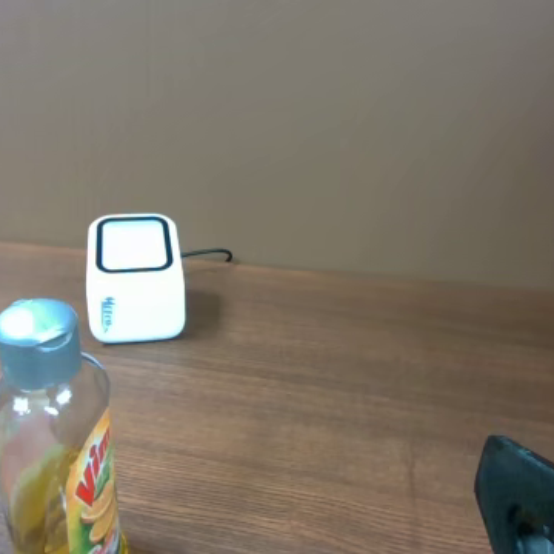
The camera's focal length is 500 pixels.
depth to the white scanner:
45 cm
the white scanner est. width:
9 cm
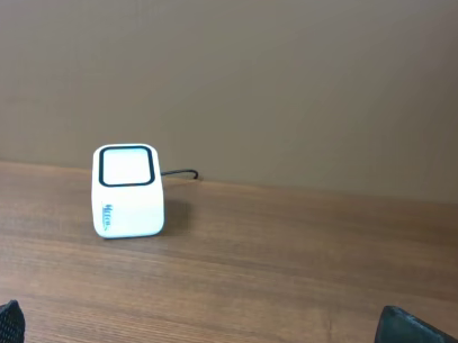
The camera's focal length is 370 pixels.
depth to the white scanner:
46 cm
